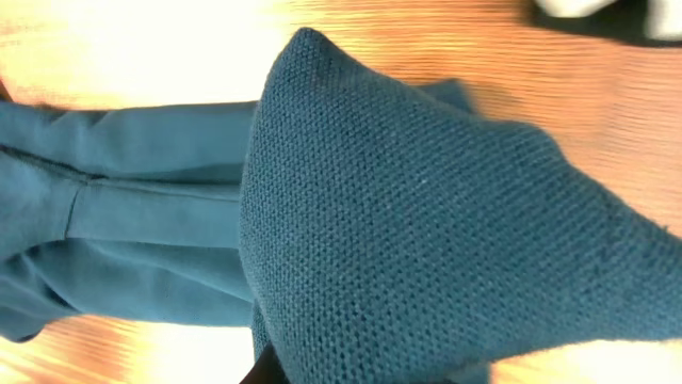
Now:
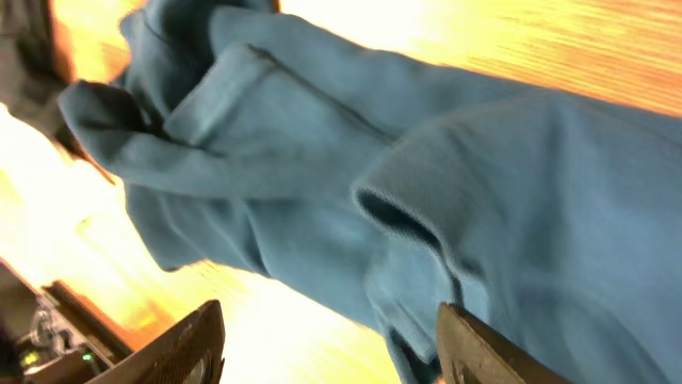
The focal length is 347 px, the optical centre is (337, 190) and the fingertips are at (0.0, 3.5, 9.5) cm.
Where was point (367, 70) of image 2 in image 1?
[63, 131]
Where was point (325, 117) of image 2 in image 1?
[38, 176]
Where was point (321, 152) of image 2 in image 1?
[39, 203]
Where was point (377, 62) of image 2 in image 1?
[68, 122]
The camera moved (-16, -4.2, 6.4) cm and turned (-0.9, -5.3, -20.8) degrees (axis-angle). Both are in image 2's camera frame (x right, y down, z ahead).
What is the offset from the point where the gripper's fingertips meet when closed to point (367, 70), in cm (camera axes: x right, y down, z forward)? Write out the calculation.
Match in image 1: (63, 131)
Lens distortion: small
Without the rotation = (63, 131) rotated by (0.9, 5.3, 20.8) degrees = (147, 46)
Shift in x = 147 - 367 = -220 px
Pixels from centre = 147 - 337 = -190 px
Depth = (focal length * move right - pixels from centre * move ahead) / shift = (347 * (-16) - (-190) * 6.4) / (-220) = (-5552 - (-1216)) / (-220) = -4336 / (-220) = 19.7 cm
Right of the camera = (x - centre x) * depth / focal length = (367 - 337) * 19.7 / 347 = 1.7 cm
Down from the camera = (y - centre y) * depth / focal length = (70 - 190) * 19.7 / 347 = -6.8 cm
Offset = (right, down, depth) - fingertips = (1.7, -6.8, 19.7) - (0.0, 3.5, 9.5) = (1.7, -10.3, 10.2) cm
Is that point where the fingertips would close? no
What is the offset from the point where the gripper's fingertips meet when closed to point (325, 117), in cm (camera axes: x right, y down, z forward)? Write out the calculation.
Match in image 1: (38, 176)
Lens distortion: small
Without the rotation = (38, 176) rotated by (0.9, 5.3, 20.8) degrees = (112, 79)
Shift in x = 112 - 325 = -213 px
Pixels from centre = 112 - 337 = -225 px
Depth = (focal length * move right - pixels from centre * move ahead) / shift = (347 * (-16) - (-225) * 6.4) / (-213) = (-5552 - (-1440)) / (-213) = -4112 / (-213) = 19.3 cm
Right of the camera = (x - centre x) * depth / focal length = (325 - 337) * 19.3 / 347 = -0.7 cm
Down from the camera = (y - centre y) * depth / focal length = (117 - 190) * 19.3 / 347 = -4.1 cm
Offset = (right, down, depth) - fingertips = (-0.7, -4.1, 19.3) - (0.0, 3.5, 9.5) = (-0.7, -7.6, 9.8) cm
Is that point where the fingertips would close? no
